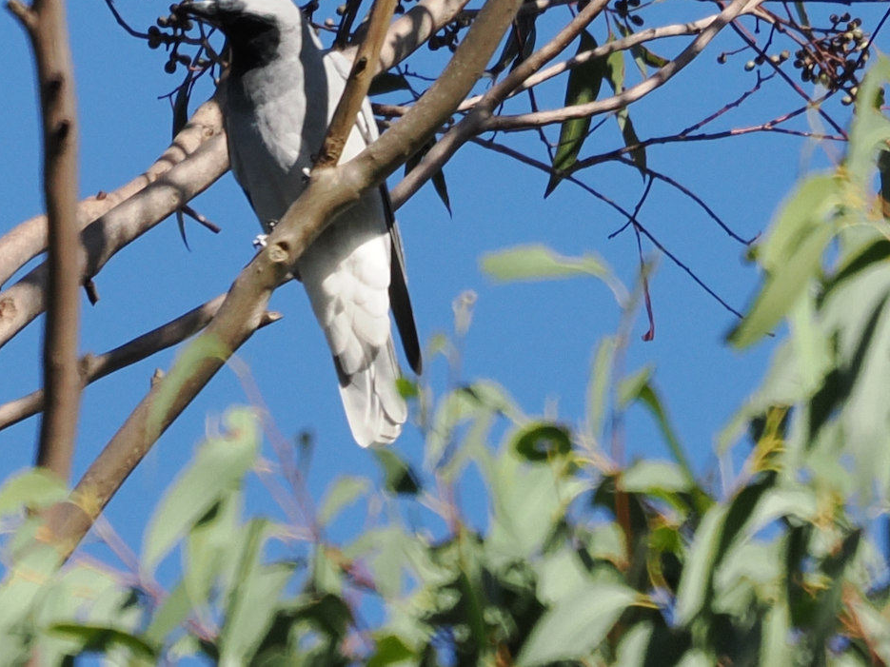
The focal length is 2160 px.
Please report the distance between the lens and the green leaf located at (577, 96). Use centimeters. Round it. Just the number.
146

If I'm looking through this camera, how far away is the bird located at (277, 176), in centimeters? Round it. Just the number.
141

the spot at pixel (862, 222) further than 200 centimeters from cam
No

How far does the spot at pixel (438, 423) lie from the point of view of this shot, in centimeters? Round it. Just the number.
87

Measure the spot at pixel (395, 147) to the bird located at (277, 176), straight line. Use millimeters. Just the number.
407

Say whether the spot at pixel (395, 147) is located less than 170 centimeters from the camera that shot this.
Yes

